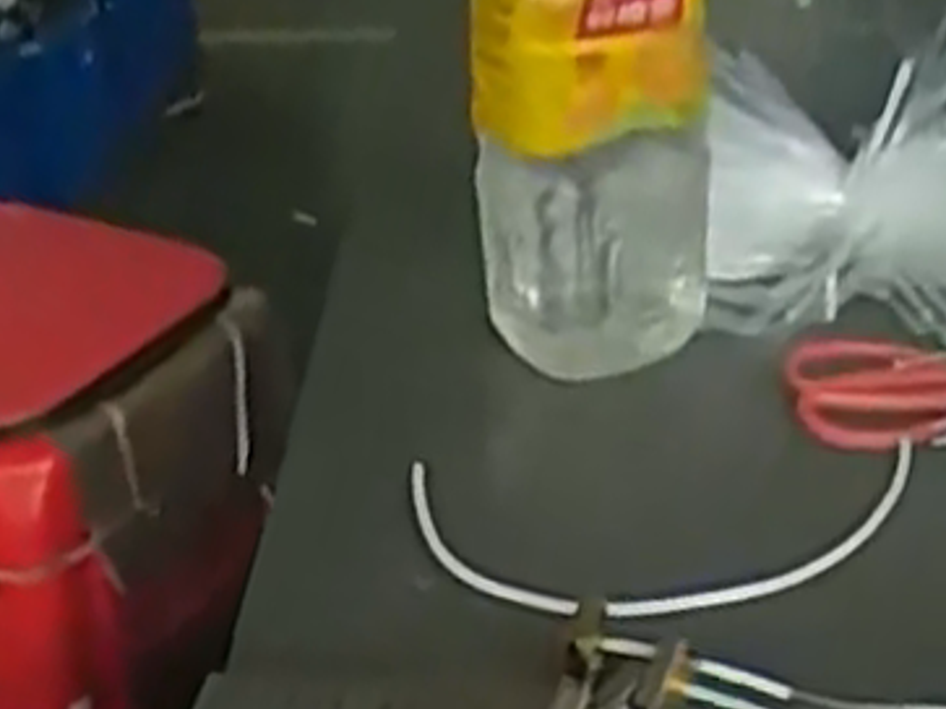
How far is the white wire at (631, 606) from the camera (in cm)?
87.1
